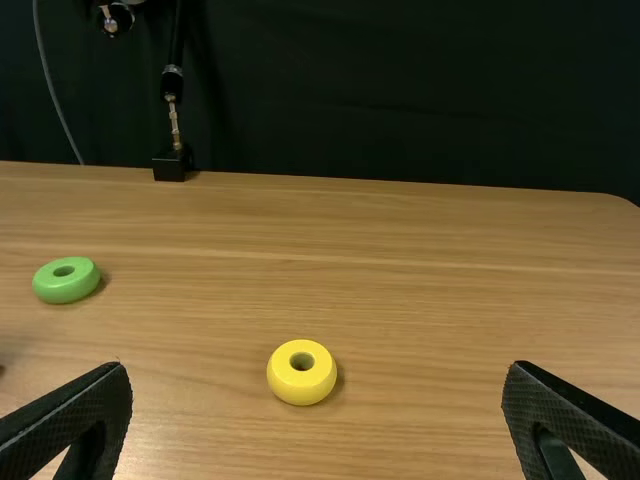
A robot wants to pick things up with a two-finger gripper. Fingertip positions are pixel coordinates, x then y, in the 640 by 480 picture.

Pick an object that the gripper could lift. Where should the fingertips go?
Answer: [[252, 377], [351, 381]]

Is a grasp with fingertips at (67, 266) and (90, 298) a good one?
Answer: Yes

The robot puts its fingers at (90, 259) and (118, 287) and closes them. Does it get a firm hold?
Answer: No

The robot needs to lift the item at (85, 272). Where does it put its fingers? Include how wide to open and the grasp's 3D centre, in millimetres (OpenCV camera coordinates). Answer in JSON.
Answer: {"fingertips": [[22, 299], [112, 272]], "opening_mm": 74, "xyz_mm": [-226, 40, 356]}

